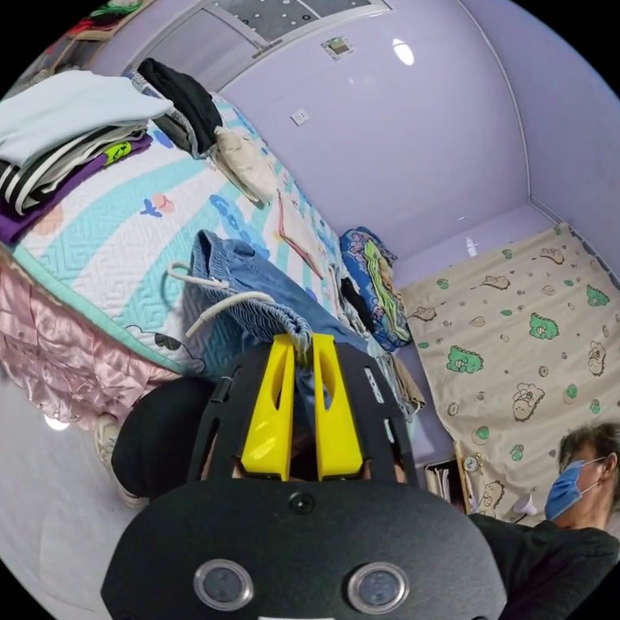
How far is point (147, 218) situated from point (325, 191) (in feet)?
6.831

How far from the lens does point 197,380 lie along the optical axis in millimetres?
377

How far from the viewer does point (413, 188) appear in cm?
207.3

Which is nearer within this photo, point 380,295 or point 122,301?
point 122,301

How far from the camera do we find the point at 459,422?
51.98 inches

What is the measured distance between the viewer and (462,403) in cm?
138.0

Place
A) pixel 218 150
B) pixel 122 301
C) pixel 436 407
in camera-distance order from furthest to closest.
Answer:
pixel 436 407 > pixel 218 150 > pixel 122 301

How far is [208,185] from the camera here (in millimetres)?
652

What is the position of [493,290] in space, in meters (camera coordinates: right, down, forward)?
(1.768, -0.238, 1.677)

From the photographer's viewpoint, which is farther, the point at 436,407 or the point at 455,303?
the point at 455,303

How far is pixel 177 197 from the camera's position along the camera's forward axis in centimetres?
47.4

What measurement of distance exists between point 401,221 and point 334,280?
5.202 feet

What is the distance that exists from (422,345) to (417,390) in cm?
49.8

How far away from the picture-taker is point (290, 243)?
42.17 inches

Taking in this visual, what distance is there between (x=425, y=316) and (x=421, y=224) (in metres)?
1.190

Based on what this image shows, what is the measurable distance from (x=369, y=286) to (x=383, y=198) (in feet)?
3.667

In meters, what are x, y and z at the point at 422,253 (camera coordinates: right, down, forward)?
(1.461, -0.766, 2.606)

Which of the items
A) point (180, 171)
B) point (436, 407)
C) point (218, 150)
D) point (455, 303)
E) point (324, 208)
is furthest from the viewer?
point (324, 208)

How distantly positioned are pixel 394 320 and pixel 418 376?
55.4 centimetres

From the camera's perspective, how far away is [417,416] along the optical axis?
1617 mm

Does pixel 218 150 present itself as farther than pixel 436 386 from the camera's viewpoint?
No

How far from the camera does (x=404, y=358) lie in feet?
6.487

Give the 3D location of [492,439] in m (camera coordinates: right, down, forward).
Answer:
(1.391, 0.924, 1.106)
